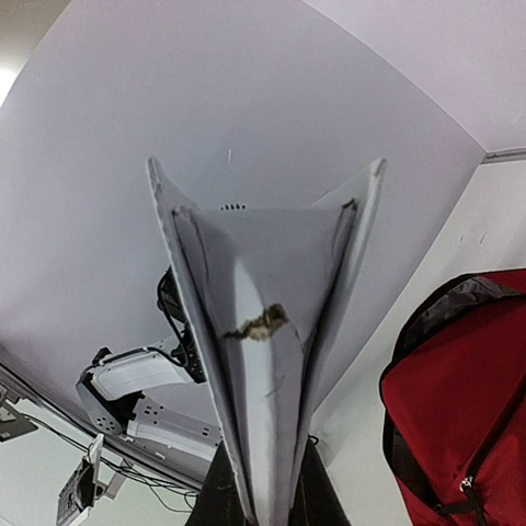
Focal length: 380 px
What side-to-side motion aligns the claw with the bag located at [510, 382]? [m] 0.217 right
Robot, how far forward along the approach axis is the bag from your fingertips? [m] Leave out the unit. 0.157
